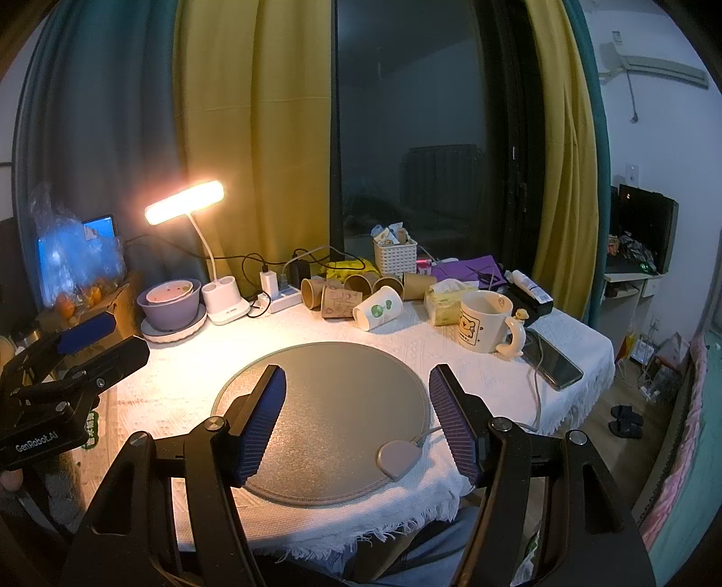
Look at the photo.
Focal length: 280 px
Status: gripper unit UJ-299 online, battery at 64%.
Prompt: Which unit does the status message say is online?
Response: UJ-299

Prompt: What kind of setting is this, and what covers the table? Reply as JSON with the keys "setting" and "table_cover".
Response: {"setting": "a room in a home", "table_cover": "white cloth with a fringed edge"}

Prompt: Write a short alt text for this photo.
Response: A gripper's black jaws reach toward a lamplit table holding a round grey mat, paper cups and a mug, in front of a curtained window.

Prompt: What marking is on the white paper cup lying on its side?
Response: Green printed shapes

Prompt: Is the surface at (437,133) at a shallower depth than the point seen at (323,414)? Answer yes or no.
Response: No.

